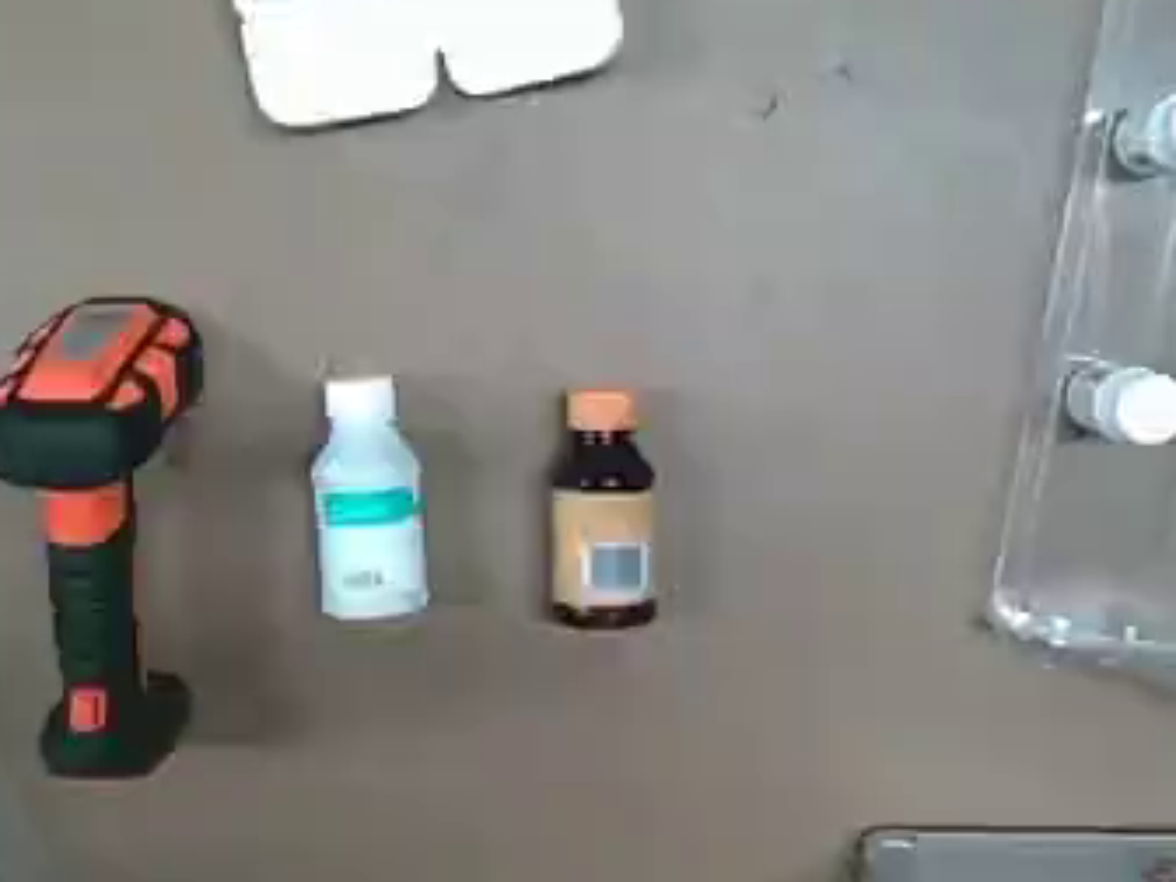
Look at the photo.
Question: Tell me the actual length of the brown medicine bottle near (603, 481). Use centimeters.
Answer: About 9.8 cm.

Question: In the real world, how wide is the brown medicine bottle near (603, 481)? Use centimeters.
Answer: About 4.0 cm.

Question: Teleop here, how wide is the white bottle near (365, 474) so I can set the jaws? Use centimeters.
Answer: About 4.3 cm.

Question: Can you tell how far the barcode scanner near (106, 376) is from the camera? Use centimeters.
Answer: About 52.3 cm.

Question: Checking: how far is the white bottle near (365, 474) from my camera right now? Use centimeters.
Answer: About 55.6 cm.

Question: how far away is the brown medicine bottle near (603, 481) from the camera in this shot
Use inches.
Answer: About 21.9 in.

